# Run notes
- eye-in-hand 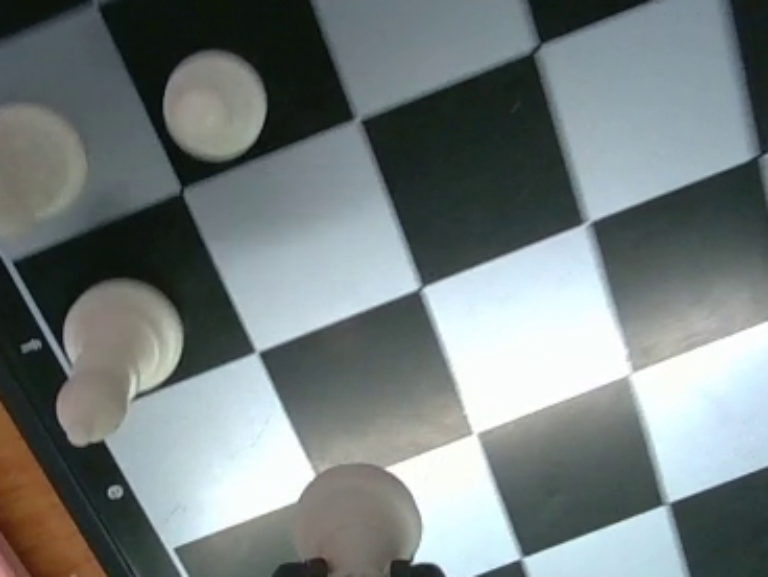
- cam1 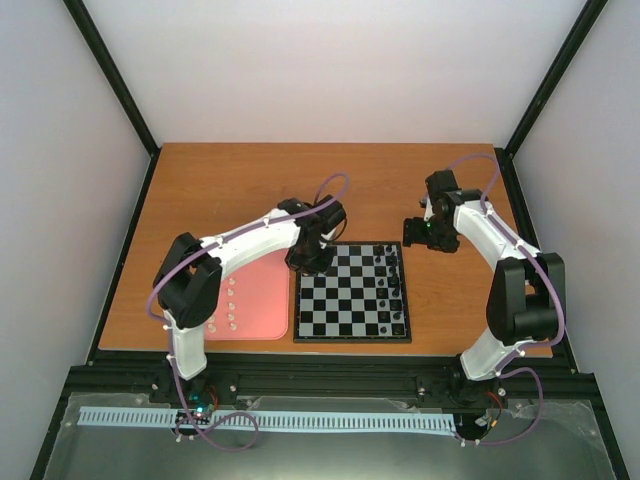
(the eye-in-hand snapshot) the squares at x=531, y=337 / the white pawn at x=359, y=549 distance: 69 mm
